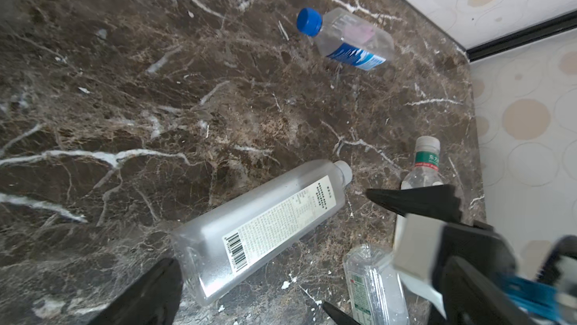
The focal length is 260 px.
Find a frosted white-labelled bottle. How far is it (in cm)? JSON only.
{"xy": [228, 242], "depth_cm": 21.5}
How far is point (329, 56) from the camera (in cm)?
38.5
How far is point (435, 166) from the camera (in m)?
0.452
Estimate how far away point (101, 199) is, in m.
0.214
